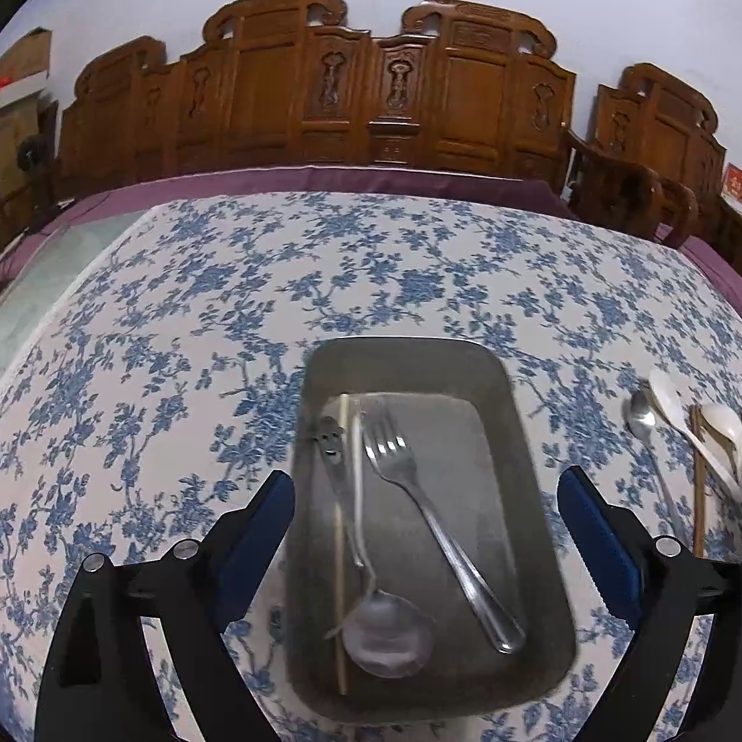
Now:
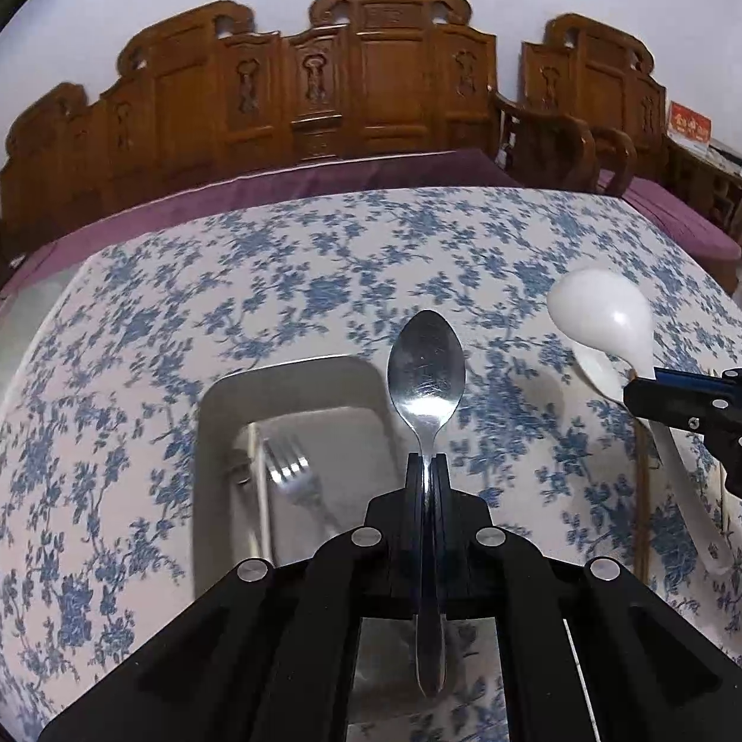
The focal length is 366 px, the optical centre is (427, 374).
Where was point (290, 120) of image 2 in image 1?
[367, 120]
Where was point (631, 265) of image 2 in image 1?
[690, 313]
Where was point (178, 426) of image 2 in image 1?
[253, 385]
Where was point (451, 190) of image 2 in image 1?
[530, 215]
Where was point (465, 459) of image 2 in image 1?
[556, 461]
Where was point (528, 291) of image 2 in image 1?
[605, 321]
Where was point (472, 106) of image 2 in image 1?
[544, 138]
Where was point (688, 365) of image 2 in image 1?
[737, 411]
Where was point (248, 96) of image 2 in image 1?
[330, 87]
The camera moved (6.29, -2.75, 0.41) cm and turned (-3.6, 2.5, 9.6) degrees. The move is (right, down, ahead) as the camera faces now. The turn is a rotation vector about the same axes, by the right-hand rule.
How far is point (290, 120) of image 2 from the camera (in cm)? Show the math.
In image 1: (367, 120)
Lens distortion: too large to triangulate
Estimated depth ≈ 88.1 cm
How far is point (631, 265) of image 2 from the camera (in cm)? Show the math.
In image 1: (690, 313)
Lens distortion: too large to triangulate
Estimated depth ≈ 44.4 cm
